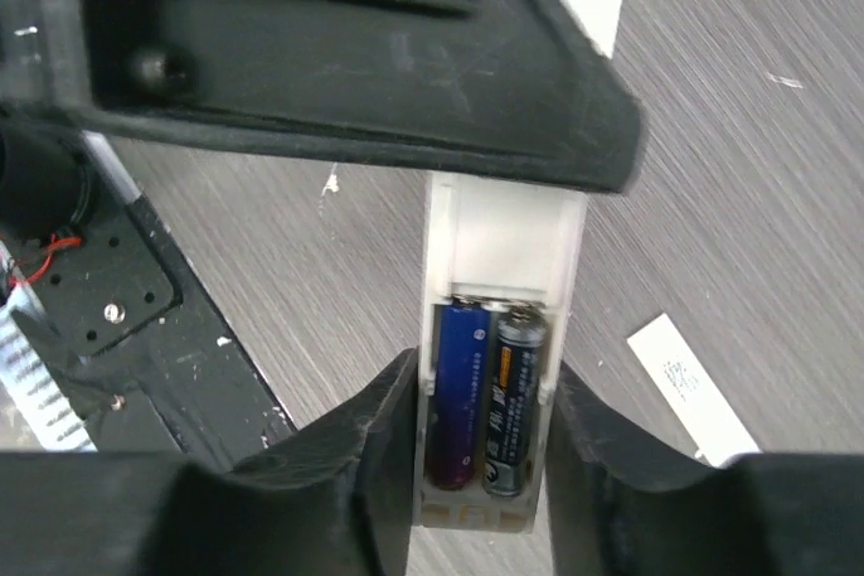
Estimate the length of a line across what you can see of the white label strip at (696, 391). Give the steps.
True size ~ 2.9 cm
Endpoints: (672, 409), (712, 381)
Size in the image = sqrt((712 - 672)**2 + (409 - 381)**2) = 49 px
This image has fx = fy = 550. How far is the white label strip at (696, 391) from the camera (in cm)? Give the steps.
Depth = focal length * true size / size in the image = 550 * 2.9 / 49 = 32.6 cm
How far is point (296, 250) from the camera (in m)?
0.33
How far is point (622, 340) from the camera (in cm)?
33.1
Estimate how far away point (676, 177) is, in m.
0.34
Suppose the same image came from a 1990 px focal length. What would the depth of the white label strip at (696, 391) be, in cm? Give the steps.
Depth = focal length * true size / size in the image = 1990 * 2.9 / 49 = 117.8 cm
